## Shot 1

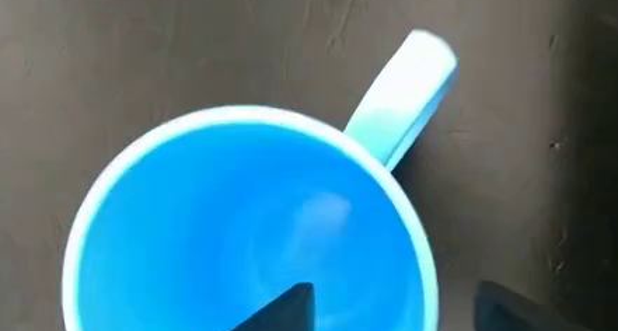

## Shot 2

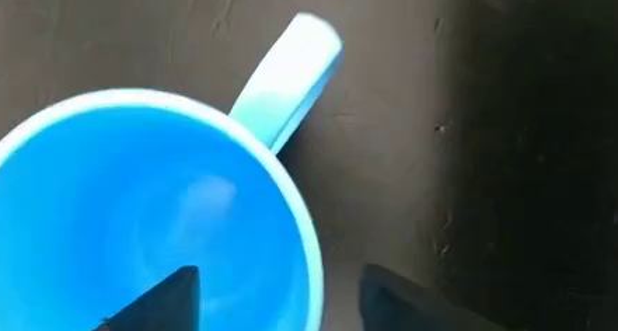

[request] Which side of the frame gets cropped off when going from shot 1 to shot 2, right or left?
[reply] left
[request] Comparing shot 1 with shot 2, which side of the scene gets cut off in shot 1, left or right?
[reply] right
